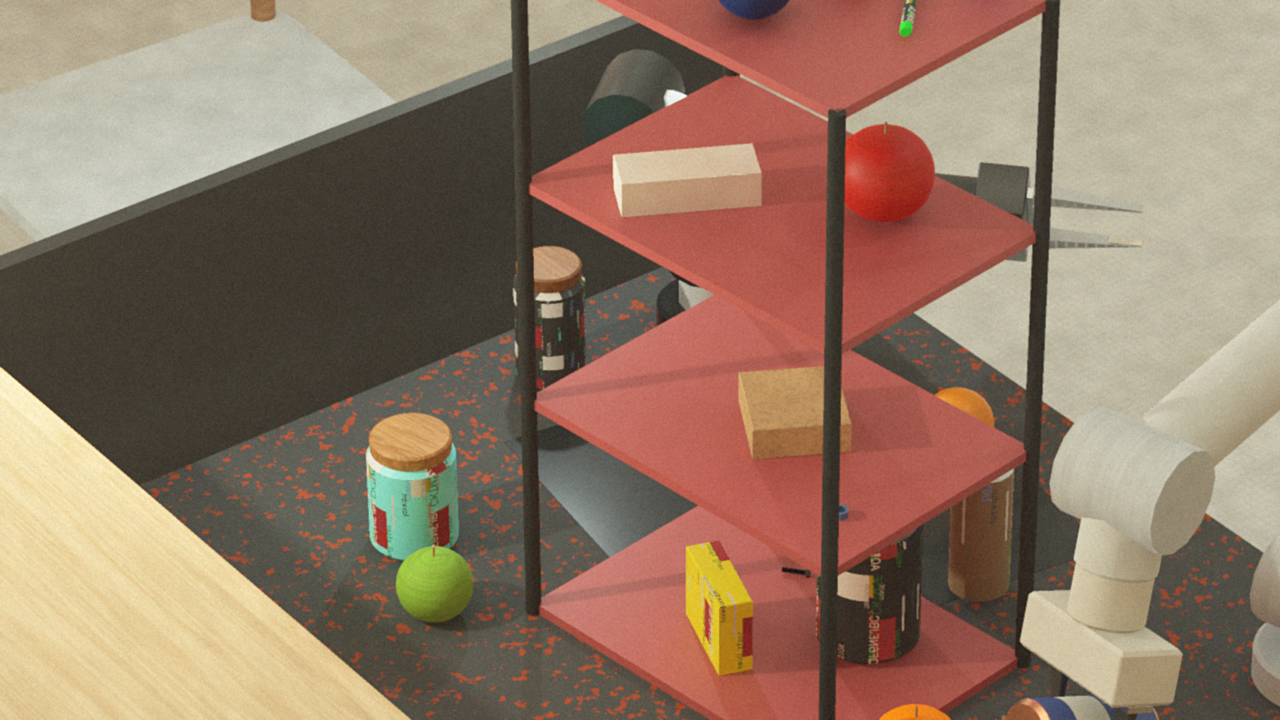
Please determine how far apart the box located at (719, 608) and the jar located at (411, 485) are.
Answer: Approx. 0.32 meters
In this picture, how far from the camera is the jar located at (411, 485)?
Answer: Approx. 4.40 meters
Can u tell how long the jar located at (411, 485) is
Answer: Approx. 0.12 meters
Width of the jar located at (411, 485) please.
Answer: Approx. 0.08 meters
